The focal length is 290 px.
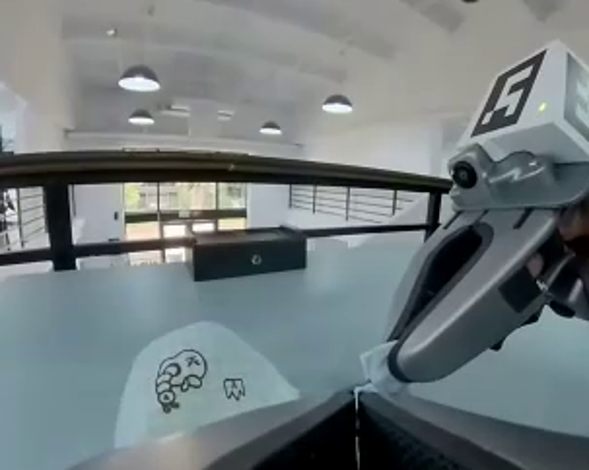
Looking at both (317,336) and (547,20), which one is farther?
(547,20)

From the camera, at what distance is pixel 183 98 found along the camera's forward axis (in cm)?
586.8

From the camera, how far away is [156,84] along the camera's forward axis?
364.3 cm

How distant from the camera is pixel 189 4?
3.703m

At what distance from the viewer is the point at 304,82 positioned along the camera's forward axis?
18.944 ft

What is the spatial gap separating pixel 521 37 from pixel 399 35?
79.68 inches

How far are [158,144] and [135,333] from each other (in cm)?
696.4

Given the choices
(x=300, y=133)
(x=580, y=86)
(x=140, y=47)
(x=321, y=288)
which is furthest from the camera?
(x=300, y=133)

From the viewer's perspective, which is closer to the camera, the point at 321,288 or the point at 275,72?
the point at 321,288

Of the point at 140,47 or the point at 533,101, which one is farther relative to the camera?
the point at 140,47

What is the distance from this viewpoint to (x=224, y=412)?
0.593 feet

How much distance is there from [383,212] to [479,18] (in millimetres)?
3625

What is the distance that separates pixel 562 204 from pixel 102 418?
1.176ft

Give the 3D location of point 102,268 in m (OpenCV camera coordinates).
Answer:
(-0.434, 0.071, 0.628)

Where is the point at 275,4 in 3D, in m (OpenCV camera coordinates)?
(-0.418, -3.388, 3.819)

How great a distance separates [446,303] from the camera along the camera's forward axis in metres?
0.120

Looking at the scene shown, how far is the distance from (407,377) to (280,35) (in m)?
5.522

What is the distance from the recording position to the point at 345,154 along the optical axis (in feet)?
20.322

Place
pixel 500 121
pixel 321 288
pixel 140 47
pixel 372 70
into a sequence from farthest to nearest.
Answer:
pixel 372 70
pixel 140 47
pixel 321 288
pixel 500 121

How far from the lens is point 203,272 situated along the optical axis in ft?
1.857

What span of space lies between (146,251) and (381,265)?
24.28 inches

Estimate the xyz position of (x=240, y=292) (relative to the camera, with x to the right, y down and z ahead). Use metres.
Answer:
(-0.097, 0.100, 0.519)

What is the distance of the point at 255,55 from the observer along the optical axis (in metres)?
4.928
